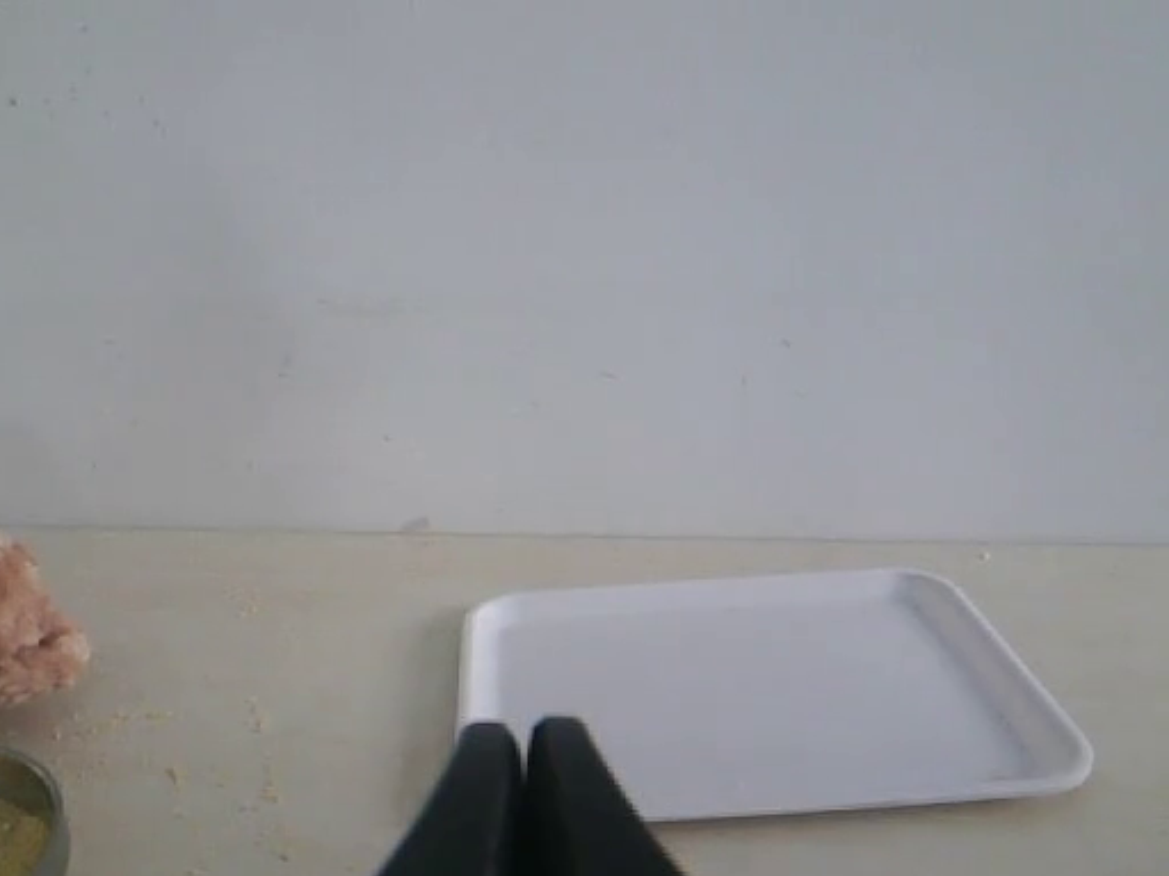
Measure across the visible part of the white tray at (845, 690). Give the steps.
True size: about 26.4 cm
Edge pixels: (459, 715), (1035, 678)
Size in the image = sqrt((1035 - 459)^2 + (715 - 678)^2) = 577 px
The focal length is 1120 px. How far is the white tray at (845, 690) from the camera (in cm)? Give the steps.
Depth = focal length * true size / size in the image = 1120 * 26.4 / 577 = 51.2 cm
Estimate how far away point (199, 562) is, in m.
0.716
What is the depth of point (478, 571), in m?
0.677
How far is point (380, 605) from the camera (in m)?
0.645
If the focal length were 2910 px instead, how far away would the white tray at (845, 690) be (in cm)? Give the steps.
Depth = focal length * true size / size in the image = 2910 * 26.4 / 577 = 133.1 cm
